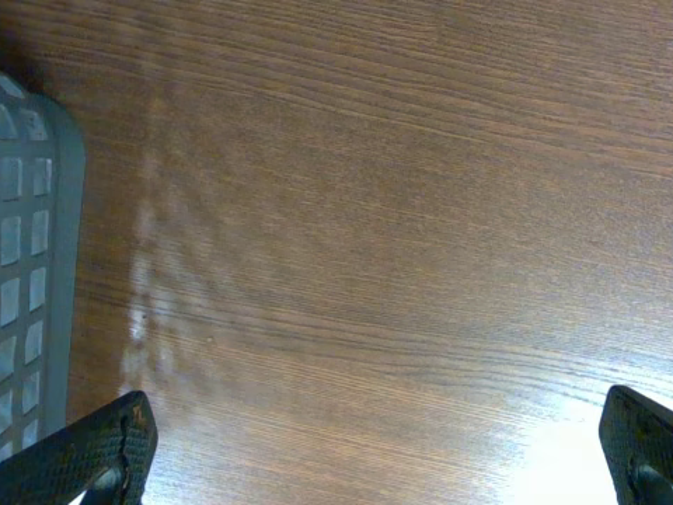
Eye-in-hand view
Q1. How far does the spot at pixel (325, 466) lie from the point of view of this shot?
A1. approximately 35.1 cm

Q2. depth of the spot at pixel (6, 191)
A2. approximately 26.5 cm

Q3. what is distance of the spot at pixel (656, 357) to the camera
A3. approximately 28.8 cm

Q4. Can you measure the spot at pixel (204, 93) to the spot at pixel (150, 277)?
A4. approximately 13.6 cm

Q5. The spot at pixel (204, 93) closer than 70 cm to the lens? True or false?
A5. true

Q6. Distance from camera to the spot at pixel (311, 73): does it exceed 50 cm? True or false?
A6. false

